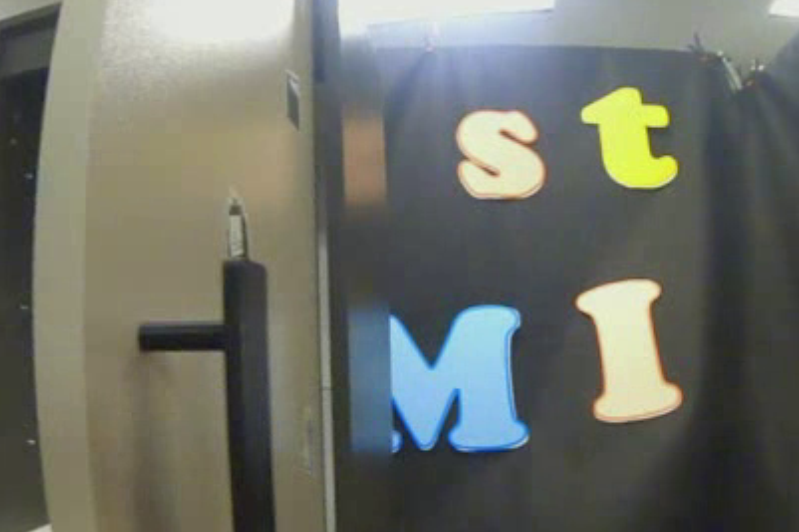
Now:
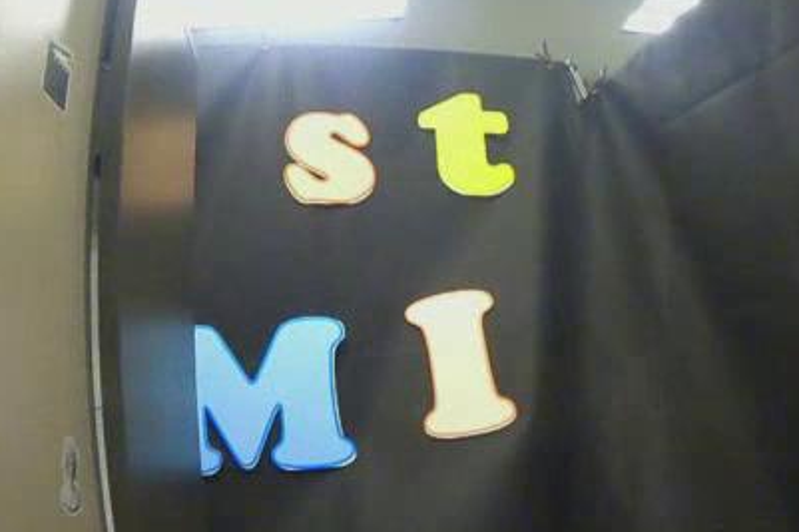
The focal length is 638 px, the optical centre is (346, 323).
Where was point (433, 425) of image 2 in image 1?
[602, 409]
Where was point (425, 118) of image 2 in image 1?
[588, 113]
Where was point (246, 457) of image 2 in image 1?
[424, 438]
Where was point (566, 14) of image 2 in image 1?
[715, 6]
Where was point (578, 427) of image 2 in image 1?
[739, 413]
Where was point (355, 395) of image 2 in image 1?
[529, 380]
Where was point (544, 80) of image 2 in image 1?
[701, 73]
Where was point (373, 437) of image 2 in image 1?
[545, 420]
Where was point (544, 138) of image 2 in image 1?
[704, 130]
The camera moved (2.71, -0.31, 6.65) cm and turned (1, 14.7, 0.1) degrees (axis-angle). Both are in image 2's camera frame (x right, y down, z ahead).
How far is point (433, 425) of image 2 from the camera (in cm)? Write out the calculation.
In image 1: (602, 409)
Lens distortion: too large to triangulate
Estimated depth ≈ 108.1 cm
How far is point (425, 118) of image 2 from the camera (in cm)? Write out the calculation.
In image 1: (588, 113)
Lens distortion: too large to triangulate
Estimated depth ≈ 127.8 cm
